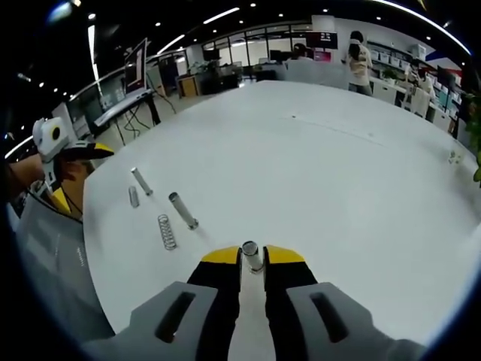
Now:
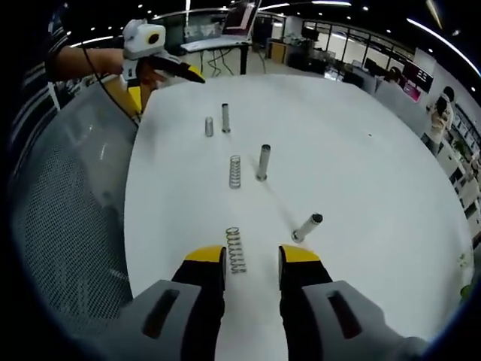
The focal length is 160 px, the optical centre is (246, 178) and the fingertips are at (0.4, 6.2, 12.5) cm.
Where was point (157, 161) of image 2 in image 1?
[105, 249]
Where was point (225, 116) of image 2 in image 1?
[141, 180]
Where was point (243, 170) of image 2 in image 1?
[174, 226]
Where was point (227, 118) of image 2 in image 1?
[143, 181]
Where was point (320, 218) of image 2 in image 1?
[253, 247]
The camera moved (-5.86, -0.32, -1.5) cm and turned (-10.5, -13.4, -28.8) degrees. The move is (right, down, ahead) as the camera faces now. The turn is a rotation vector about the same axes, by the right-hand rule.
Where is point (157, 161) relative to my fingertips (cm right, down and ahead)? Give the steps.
Match in image 1: (105, 249)
Lens distortion: too large to triangulate
Depth by eye ≈ 24.4 cm
Right of the camera ≈ -15.4 cm
Down from the camera ≈ -3.0 cm
From the fingertips = (right, down, depth) - fingertips = (-15.4, -3.0, 24.4) - (0.4, 6.2, 12.5) = (-15.8, -9.2, 11.9) cm
Between the fingers? no
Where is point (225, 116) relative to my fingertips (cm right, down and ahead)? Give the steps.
Match in image 1: (141, 180)
Lens distortion: too large to triangulate
Depth by eye ≈ 27.1 cm
Right of the camera ≈ -3.7 cm
Down from the camera ≈ -11.3 cm
From the fingertips = (right, down, depth) - fingertips = (-3.7, -11.3, 27.1) - (0.4, 6.2, 12.5) = (-4.1, -17.5, 14.6) cm
Between the fingers? no
